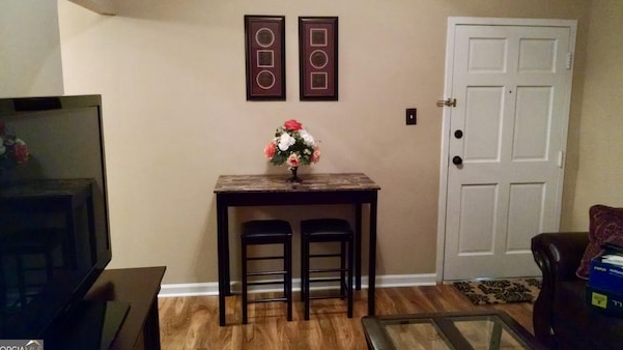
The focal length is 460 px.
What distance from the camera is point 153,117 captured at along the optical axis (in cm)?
319

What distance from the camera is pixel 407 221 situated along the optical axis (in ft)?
11.5

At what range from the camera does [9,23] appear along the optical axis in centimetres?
179

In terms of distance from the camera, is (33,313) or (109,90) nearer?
(33,313)

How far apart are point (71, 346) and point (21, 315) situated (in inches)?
10.9

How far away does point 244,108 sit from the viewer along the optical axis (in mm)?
3240

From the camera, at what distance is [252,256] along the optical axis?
340 centimetres

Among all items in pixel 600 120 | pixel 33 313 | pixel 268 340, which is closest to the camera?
pixel 33 313

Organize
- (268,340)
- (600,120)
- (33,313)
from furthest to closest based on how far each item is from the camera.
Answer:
(600,120), (268,340), (33,313)

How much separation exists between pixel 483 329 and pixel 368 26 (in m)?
2.14

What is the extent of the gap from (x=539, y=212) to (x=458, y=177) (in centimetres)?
75

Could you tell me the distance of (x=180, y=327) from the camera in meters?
2.93

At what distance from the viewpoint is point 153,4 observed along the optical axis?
10.1 feet

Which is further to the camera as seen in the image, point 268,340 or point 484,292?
point 484,292

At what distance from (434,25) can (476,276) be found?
196 cm

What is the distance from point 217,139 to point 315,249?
109 centimetres

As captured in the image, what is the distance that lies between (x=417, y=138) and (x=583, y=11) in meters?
1.56

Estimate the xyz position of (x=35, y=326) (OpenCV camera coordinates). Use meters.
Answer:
(-0.75, 0.42, 1.27)

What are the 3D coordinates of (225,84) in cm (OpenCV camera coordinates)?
(-60, -63, 320)

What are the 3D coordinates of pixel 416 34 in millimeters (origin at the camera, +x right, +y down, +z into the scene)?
(755, -1013, 3287)

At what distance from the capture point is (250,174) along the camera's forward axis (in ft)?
10.8

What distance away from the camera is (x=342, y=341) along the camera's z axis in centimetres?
277
